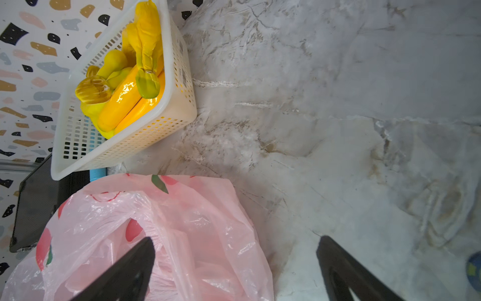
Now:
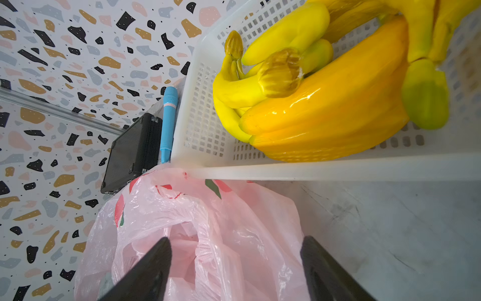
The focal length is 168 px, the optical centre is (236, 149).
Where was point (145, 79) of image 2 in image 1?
[57, 100]
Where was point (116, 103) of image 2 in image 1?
[17, 133]
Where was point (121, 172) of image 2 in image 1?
[40, 218]
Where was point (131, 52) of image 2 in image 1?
[30, 70]
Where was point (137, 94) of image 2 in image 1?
[50, 119]
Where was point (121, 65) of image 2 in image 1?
[16, 87]
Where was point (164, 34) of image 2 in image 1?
[74, 49]
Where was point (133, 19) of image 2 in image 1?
[25, 32]
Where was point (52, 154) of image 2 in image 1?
out of view
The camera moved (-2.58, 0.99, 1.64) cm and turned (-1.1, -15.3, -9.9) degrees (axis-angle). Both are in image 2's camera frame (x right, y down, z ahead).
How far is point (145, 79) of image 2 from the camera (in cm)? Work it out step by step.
Same point in image 1: (57, 100)
Lens distortion: small
Corrected for the turn = (57, 100) rotated by (1.1, 15.3, 9.9) degrees = (141, 85)
Disparity in y = 85 − 79 = 6 px, too small to triangulate
Estimated depth ≈ 60.0 cm
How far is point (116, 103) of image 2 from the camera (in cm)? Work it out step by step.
Same point in image 1: (17, 133)
Lens distortion: small
Corrected for the turn = (17, 133) rotated by (1.1, 15.3, 9.9) degrees = (112, 108)
Disparity in y = 108 − 103 = 5 px, too small to triangulate
Estimated depth ≈ 69.5 cm
